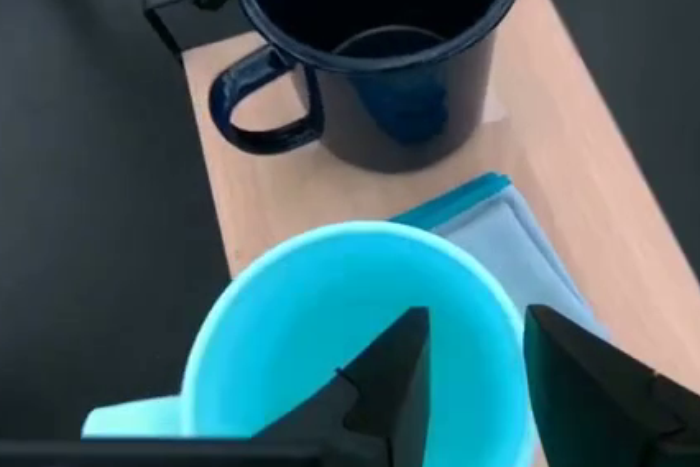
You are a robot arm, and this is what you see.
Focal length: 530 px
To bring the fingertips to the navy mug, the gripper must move thirty-four millimetres left, sixty-seven millimetres up and one hundred eighty-four millimetres forward.
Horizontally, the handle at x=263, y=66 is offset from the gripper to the left.
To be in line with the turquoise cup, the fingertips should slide forty-four millimetres left.
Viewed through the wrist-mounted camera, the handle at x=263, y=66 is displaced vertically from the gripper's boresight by forty-five millimetres up.
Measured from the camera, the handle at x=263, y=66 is one hundred ninety-four millimetres away.
